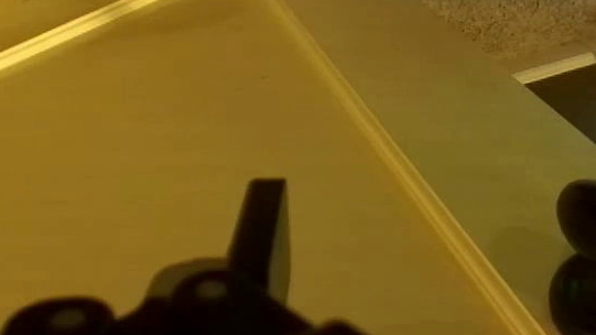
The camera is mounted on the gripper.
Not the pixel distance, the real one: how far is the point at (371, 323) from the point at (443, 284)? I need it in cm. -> 4.8 centimeters.
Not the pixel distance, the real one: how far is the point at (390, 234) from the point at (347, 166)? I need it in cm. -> 8.5 centimeters.
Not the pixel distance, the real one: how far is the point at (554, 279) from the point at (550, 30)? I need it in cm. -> 106.5 centimeters.
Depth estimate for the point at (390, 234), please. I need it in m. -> 0.526 meters.
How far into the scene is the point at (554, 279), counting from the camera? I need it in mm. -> 424 millimeters.
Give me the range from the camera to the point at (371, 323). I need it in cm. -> 48.1 centimeters.
